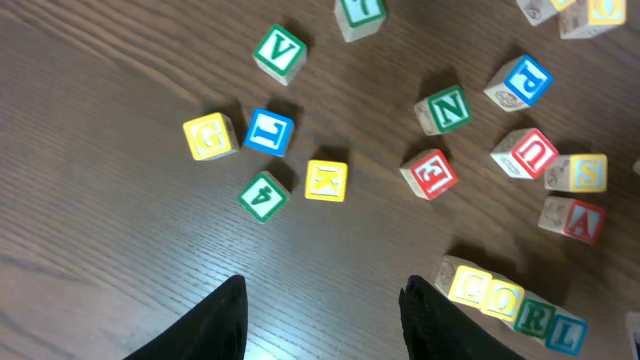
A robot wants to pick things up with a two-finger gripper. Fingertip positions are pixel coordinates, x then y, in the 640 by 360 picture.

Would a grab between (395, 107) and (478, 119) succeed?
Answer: Yes

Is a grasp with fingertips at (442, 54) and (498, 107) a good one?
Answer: No

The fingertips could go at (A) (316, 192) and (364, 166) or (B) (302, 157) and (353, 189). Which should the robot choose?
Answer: B

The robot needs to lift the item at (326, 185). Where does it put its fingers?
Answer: [[295, 178], [355, 180]]

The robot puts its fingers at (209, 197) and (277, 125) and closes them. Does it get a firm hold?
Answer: No

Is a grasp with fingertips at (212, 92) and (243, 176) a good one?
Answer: Yes

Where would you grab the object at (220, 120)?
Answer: [[196, 163], [237, 113]]

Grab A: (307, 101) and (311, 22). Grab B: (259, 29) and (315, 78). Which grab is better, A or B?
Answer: B

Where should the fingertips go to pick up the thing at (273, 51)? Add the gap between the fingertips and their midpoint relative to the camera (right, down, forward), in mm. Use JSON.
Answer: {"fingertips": [[255, 41], [308, 79]], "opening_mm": 53, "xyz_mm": [-33, -98, 267]}

